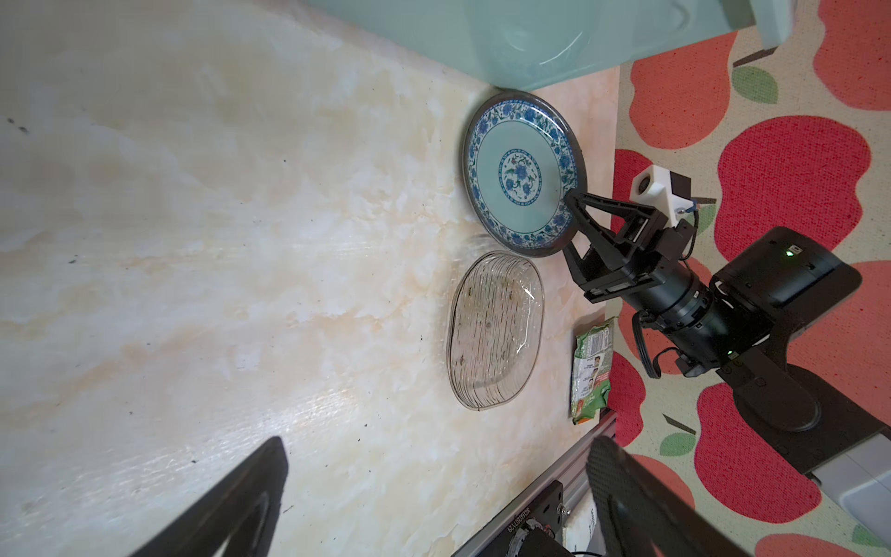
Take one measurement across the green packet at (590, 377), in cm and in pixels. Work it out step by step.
Actual size ~ 14.6 cm
Opposite edges: (587, 419), (595, 326)
Size in pixels = sqrt((595 - 587)**2 + (419 - 326)**2) = 93 px
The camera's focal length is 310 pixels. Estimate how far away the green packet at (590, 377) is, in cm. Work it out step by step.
Depth = focal length * actual size / size in pixels = 310 * 14.6 / 93 = 48.7 cm
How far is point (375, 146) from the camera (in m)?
0.227
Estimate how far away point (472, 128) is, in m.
0.277
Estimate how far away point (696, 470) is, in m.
0.503
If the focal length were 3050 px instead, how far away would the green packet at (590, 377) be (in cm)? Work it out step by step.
Depth = focal length * actual size / size in pixels = 3050 * 14.6 / 93 = 478.8 cm
